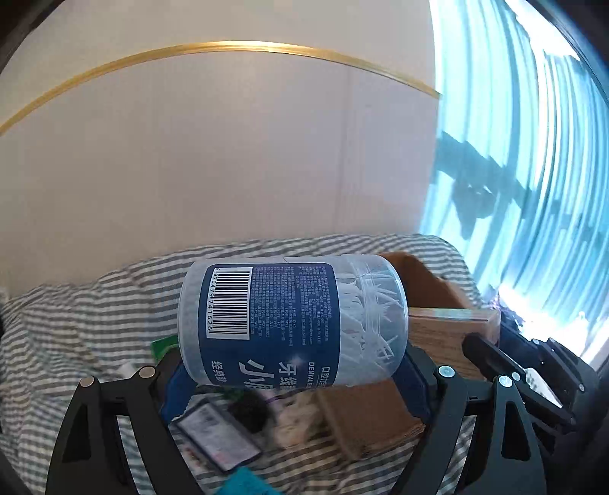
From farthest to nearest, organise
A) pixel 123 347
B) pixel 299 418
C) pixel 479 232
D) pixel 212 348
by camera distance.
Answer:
pixel 479 232 → pixel 123 347 → pixel 299 418 → pixel 212 348

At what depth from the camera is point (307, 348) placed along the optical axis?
0.249 feet

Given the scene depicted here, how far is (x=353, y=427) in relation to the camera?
0.835 feet

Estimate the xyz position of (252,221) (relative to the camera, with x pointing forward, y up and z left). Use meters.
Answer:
(0.496, 0.083, 0.094)

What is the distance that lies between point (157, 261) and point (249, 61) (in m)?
0.428

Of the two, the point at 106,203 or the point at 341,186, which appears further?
the point at 341,186

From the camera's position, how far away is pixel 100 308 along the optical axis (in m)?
0.326

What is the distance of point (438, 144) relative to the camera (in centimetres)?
62.6

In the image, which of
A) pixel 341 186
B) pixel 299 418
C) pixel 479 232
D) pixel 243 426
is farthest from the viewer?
pixel 479 232

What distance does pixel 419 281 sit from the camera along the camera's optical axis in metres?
0.376

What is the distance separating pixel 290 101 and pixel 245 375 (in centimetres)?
47.3

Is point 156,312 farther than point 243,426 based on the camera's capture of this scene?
Yes

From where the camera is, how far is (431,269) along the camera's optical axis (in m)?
0.486

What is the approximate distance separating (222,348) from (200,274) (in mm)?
31

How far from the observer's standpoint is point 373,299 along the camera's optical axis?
0.266ft

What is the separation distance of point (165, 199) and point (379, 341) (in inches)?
18.11

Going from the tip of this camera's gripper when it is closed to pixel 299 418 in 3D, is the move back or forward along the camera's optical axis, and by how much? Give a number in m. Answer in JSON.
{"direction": "forward", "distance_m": 0.153}

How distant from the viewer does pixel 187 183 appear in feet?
1.328

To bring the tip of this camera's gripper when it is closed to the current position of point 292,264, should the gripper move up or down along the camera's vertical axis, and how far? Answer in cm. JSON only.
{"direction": "up", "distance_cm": 3.3}

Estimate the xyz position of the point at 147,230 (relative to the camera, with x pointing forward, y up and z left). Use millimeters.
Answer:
(415, 62, 310)

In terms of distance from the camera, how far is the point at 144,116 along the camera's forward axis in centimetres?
30.4

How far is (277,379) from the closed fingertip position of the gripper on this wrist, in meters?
0.053

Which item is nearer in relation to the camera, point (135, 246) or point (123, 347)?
point (123, 347)

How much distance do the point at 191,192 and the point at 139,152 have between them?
5.47 inches

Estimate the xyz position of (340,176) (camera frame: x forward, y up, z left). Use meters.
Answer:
(0.511, 0.194, -0.101)

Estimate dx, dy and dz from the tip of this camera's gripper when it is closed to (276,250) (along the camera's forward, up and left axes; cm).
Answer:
(33.7, 5.4, 3.9)

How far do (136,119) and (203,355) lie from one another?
17.88 inches
